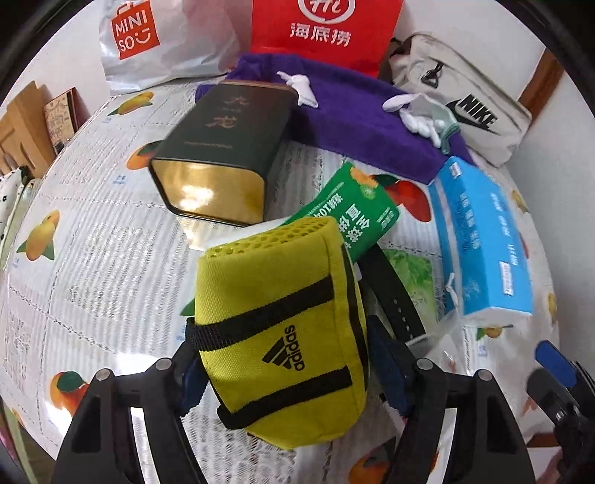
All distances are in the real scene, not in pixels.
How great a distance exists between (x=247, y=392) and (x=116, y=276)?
13.3cm

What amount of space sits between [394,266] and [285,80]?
313 millimetres

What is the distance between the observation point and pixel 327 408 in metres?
0.091

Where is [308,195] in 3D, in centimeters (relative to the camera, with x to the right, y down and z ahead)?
(1.3, -5.3, 18.7)

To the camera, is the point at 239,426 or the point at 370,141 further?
the point at 370,141

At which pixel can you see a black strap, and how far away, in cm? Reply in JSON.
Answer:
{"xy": [394, 294], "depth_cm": 13.0}

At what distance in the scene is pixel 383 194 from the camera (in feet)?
0.486

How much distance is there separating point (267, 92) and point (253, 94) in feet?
0.043

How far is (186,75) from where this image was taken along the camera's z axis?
246 mm

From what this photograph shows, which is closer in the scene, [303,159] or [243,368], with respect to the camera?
[243,368]

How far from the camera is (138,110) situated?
0.220 metres

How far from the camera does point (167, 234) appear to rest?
0.155 metres

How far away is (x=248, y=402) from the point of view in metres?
0.081

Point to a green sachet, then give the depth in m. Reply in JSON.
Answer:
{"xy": [357, 212], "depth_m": 0.136}

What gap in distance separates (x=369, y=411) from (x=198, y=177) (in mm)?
184

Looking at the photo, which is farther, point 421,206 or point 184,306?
point 421,206

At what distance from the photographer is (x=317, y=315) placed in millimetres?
87

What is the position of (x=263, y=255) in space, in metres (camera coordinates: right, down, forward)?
(-0.010, -0.001, 0.076)

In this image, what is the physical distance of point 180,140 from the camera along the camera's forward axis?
0.115 meters

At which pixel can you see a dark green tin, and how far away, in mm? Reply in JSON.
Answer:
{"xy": [227, 149], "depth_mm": 115}
